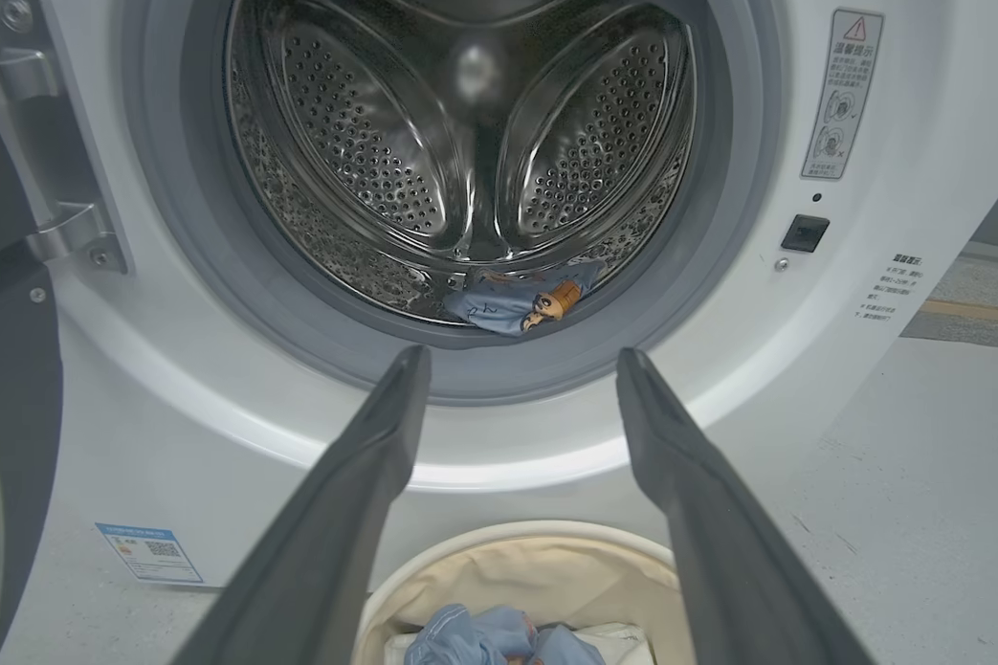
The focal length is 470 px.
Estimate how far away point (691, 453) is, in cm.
7.7
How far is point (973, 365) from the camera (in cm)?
125.2
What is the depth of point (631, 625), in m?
0.489
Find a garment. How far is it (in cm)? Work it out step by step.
Location: (504, 304)
Endpoints: (448, 309), (583, 296)
Apparent span = √((583 − 448)² + (309 − 296)²) = 136 px
True span ≈ 11.8 cm
Distance = focal length × true span ÷ apparent span = 470 × 11.8 ÷ 136 = 40.8 cm
